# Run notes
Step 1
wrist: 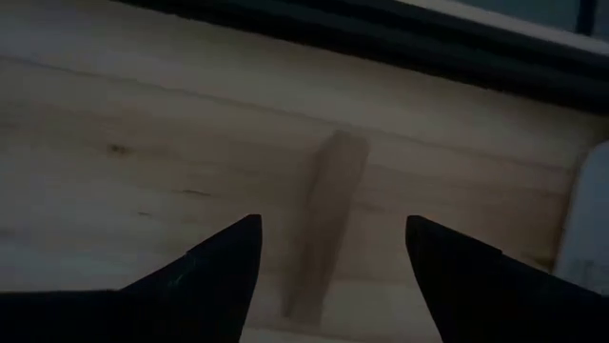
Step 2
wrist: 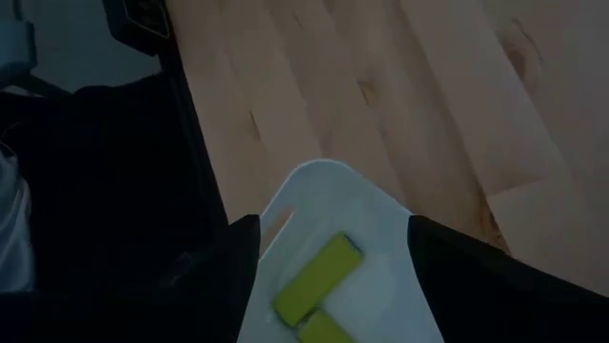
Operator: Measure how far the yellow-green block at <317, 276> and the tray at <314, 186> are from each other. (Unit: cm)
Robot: It's about 8.6 cm.
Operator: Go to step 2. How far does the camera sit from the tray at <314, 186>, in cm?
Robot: The depth is 18.0 cm.
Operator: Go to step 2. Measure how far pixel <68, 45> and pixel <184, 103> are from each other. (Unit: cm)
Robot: Straight line: 155.5 cm.
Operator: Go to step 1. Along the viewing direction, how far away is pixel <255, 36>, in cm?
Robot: It's 14.8 cm away.
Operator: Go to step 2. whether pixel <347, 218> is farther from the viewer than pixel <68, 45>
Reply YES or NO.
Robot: NO
